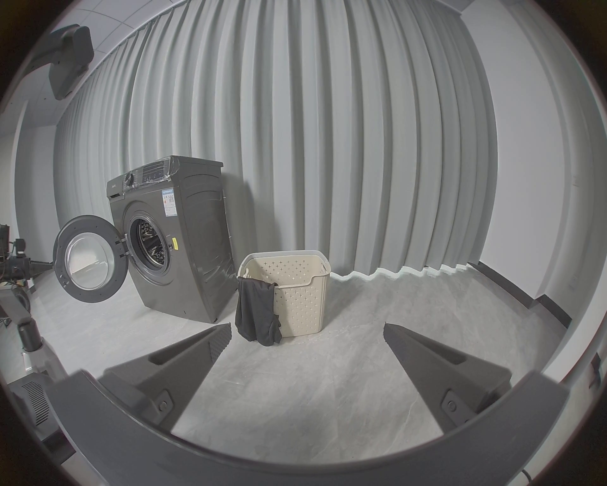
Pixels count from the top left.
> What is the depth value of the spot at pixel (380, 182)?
0.979 meters.
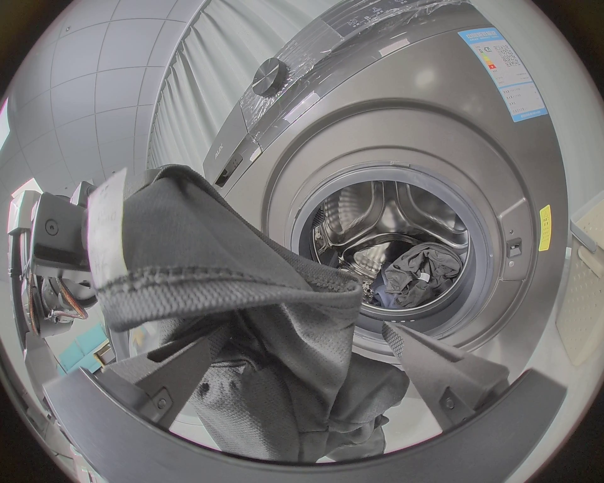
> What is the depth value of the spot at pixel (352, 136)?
0.171 meters.
